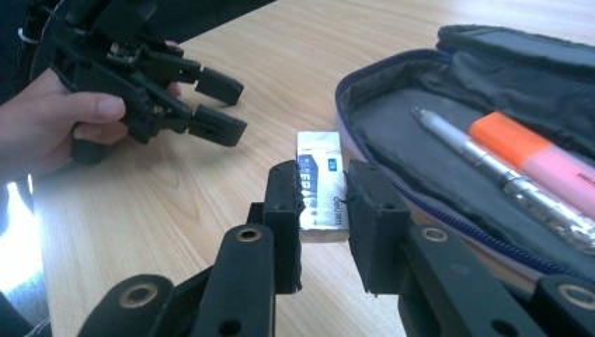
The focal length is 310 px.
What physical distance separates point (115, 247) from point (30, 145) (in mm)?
99

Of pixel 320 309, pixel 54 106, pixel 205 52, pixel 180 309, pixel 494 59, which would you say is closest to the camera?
pixel 180 309

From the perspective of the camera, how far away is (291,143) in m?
0.248

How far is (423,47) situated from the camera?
319 millimetres

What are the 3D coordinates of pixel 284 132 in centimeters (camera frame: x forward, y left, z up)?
(25.9, 1.1, 3.0)

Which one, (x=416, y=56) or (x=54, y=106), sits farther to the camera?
(x=416, y=56)

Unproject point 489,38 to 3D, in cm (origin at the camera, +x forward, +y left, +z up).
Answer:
(25.4, -16.1, 10.8)

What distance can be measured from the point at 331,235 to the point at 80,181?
0.854ft

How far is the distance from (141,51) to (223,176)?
11.6 centimetres

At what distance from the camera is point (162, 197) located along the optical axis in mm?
230

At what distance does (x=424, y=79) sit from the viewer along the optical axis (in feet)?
0.845

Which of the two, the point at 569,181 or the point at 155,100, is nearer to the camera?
the point at 569,181

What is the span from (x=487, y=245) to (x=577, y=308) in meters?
0.091

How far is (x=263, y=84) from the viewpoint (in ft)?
1.042

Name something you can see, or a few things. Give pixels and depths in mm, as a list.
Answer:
- blue sleeve (322, 190): 91 mm
- silver pen (476, 159): 192 mm
- orange-and-pink highlighter (539, 159): 172 mm

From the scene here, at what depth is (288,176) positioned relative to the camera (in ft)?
0.291

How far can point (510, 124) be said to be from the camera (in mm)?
193

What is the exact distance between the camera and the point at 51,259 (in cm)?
20.7
